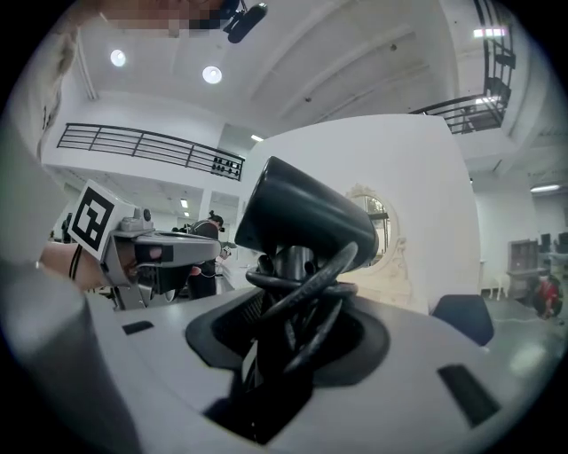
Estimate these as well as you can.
### What's the z-distance of the point at <386, 116> from the camera (feet)?
Roughly 2.6 ft from the viewpoint.

### Could you work out the distance between the point at <386, 116> and the point at <215, 176> (feet)?
That's roughly 12.1 ft.

### The point at <273, 107> from the point at <163, 255>, distance (feet)?
17.7 ft or so.

### For this image, determine the depth of the point at <342, 131>. In feet, please.
About 3.8 ft.

### Can you tell how far the point at <180, 144> is from the camera (feet)?
9.2 ft from the camera.

### Let me know the depth of the point at <273, 107>. In feet, please.
It's about 12.3 ft away.

### how far the point at <193, 182> from the point at <180, 144>
In feet, please.
About 4.1 ft apart.

